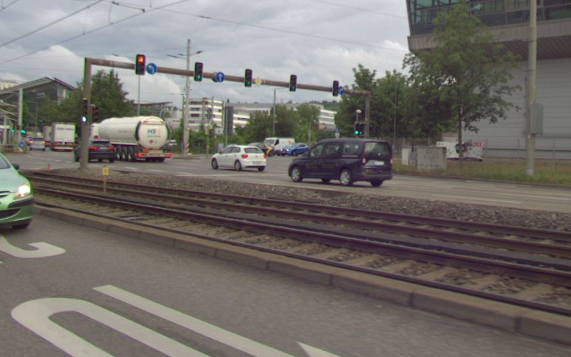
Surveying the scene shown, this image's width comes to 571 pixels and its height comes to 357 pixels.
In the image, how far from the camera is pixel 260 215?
44.6 feet

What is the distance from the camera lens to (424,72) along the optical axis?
3277 cm

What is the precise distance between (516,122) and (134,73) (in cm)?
3128

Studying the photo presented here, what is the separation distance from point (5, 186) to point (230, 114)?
63972 mm

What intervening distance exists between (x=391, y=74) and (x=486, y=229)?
54.8m

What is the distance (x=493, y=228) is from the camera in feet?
34.9

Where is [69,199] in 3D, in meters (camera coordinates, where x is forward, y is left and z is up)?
(17.86, 6.02, -0.55)

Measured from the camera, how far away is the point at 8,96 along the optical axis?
76415mm

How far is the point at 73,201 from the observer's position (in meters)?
17.7

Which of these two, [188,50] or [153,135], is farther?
[188,50]

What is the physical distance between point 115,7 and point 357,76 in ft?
129

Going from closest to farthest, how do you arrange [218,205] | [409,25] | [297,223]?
[297,223]
[218,205]
[409,25]

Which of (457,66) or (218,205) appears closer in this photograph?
(218,205)

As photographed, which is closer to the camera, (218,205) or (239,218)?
(239,218)

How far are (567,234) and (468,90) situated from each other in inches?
998

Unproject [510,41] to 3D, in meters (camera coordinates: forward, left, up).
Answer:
(43.23, -17.33, 10.23)

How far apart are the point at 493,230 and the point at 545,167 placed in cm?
3024

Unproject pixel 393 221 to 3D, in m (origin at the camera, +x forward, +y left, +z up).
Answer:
(12.50, -2.29, -0.90)

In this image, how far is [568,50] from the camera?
1655 inches

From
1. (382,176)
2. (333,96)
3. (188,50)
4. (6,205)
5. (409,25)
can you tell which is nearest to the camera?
(6,205)

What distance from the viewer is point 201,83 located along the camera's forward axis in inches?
1313

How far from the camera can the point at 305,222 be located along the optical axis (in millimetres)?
12323

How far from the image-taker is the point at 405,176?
70.9ft
